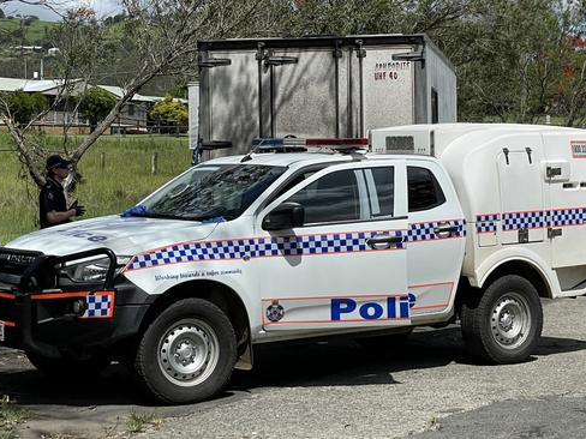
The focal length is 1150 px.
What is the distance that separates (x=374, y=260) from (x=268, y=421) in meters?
1.80

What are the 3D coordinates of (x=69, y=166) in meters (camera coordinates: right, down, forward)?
(-2.15, -0.51, 11.01)

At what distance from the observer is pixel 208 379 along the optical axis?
8.15m

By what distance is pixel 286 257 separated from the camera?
8.46m

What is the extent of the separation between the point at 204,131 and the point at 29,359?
182 inches

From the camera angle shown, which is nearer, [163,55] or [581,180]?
[581,180]

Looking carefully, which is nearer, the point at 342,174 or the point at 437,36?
the point at 342,174

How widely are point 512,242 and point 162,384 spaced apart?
3441 mm

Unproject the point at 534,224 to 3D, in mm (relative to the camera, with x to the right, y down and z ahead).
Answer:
(2084, 47, 9914)

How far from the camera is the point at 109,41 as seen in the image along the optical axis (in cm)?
1371

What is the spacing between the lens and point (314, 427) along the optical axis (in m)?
7.37

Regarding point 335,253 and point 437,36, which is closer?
point 335,253

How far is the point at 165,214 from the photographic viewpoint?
9002mm

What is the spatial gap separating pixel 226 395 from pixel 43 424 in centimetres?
151

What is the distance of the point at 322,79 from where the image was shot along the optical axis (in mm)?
12787

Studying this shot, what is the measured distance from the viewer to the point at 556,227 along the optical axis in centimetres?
1007

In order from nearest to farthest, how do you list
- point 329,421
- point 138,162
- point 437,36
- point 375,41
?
1. point 329,421
2. point 375,41
3. point 437,36
4. point 138,162

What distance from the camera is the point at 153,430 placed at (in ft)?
23.9

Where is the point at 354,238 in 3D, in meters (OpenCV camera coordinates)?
(0.47, 0.14, 8.78)

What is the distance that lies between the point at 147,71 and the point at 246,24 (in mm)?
1465

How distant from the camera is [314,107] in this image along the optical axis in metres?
12.9

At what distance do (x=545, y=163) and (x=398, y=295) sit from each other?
202cm

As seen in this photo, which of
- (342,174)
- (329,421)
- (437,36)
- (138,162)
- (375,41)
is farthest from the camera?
(138,162)
